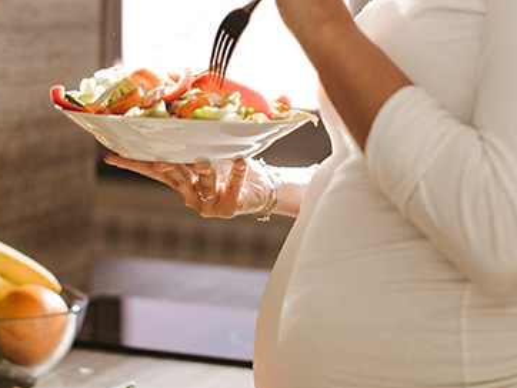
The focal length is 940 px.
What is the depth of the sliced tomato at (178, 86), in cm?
88.5
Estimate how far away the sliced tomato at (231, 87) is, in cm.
90.5
